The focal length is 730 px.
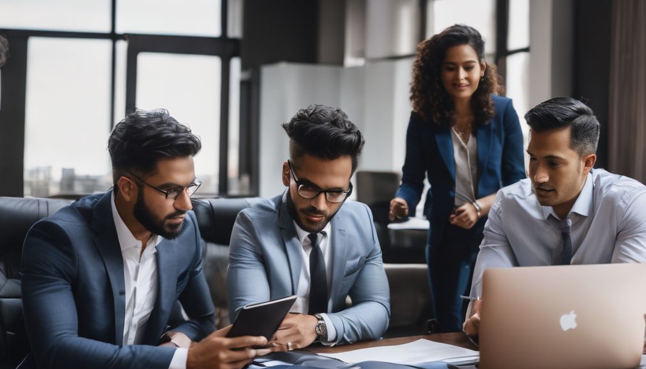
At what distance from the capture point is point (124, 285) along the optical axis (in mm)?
1763

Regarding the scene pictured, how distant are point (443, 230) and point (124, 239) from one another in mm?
1372

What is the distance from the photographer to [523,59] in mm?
5594

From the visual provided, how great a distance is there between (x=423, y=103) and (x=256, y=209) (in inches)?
40.8

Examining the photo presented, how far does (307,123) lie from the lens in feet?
6.85

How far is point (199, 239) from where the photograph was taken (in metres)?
2.05

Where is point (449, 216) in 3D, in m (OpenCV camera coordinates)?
(0.49, 0.12, 2.81)

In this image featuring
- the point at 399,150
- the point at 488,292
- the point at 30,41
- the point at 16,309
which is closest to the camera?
the point at 488,292

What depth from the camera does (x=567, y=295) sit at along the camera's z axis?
4.78 feet

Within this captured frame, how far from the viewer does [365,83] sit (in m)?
6.95

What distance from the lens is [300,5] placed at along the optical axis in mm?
7901

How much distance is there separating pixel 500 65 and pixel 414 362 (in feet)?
15.1

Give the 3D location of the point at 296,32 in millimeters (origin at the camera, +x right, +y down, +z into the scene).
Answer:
(-279, -1630, 7910)

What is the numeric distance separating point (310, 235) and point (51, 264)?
29.0 inches

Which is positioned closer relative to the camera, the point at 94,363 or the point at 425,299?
the point at 94,363

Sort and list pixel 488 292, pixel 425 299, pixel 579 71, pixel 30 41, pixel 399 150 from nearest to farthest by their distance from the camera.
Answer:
pixel 488 292
pixel 425 299
pixel 579 71
pixel 399 150
pixel 30 41

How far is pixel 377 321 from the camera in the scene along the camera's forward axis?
1979mm

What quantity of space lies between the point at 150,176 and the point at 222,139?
638 centimetres

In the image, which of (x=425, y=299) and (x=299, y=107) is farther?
(x=299, y=107)

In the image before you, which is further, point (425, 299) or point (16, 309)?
point (425, 299)

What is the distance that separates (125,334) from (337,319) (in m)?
0.55

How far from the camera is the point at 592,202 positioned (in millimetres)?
2200

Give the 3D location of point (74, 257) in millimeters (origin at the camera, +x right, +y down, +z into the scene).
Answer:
(-573, 169, 1696)
